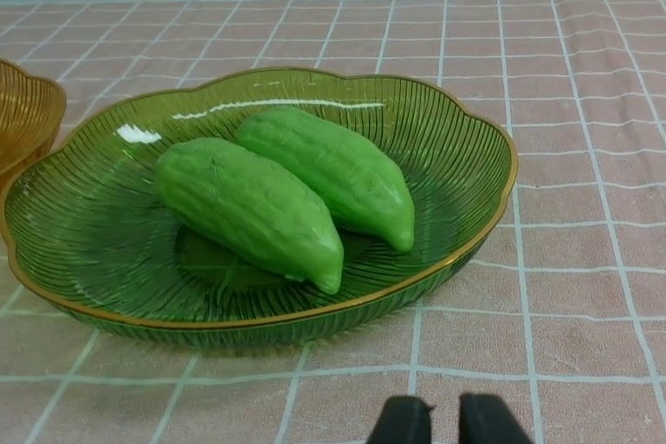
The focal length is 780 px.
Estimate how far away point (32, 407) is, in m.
0.319
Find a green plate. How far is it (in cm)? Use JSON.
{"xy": [108, 256], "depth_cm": 39.3}
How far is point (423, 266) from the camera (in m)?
0.380
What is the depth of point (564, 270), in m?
0.383
